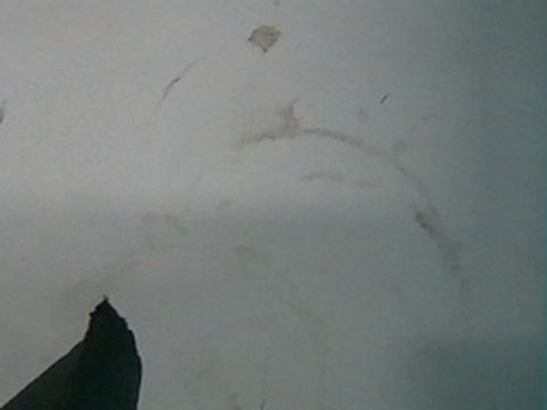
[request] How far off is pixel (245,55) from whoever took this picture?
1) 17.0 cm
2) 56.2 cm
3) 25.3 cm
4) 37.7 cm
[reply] 1)
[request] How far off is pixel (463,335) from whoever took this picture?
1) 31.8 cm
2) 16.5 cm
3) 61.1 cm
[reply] 2)
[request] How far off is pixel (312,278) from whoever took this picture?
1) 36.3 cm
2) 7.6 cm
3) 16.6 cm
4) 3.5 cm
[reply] 3)
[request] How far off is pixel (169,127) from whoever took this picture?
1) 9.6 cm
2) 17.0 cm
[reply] 2)
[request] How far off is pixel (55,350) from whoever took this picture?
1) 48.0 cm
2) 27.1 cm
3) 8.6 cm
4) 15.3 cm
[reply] 4)
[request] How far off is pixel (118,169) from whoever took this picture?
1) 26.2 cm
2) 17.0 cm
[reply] 2)
